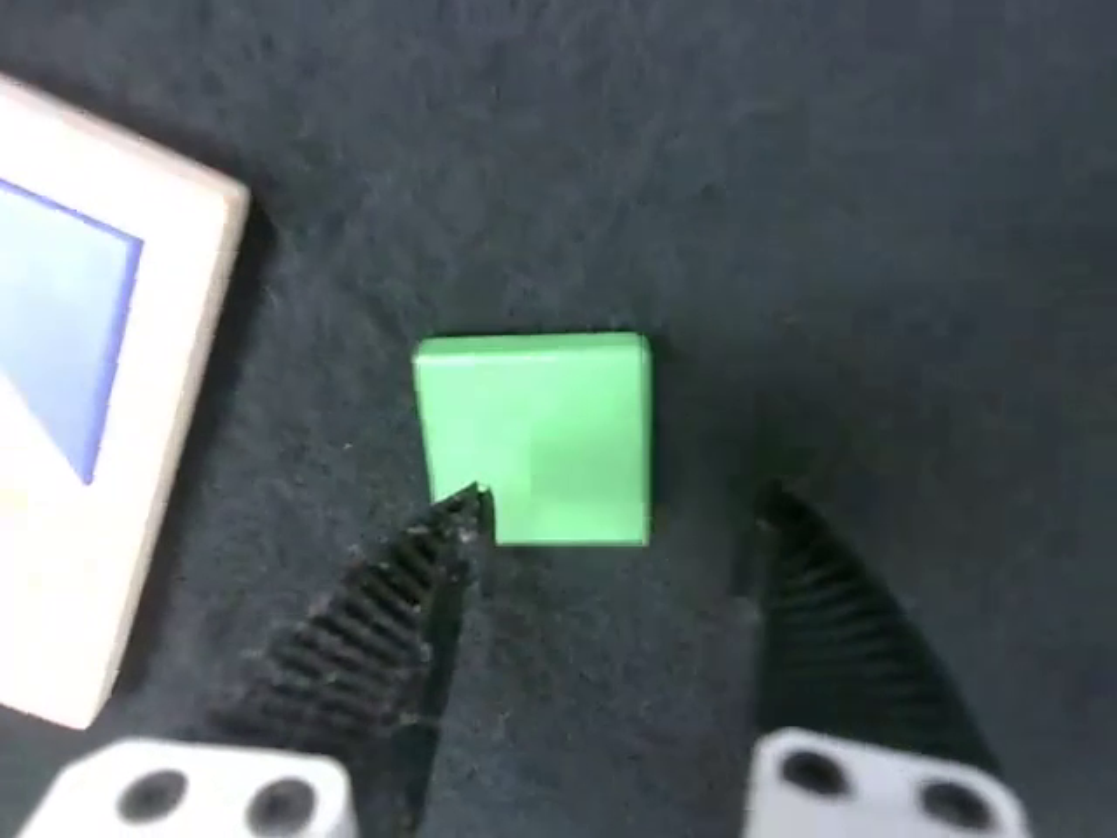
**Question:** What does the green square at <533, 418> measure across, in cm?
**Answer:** 3.7cm

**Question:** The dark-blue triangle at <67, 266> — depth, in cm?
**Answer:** 12.0cm

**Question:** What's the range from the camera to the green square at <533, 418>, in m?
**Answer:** 0.128m

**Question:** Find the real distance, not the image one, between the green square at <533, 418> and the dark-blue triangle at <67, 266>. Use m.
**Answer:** 0.074m

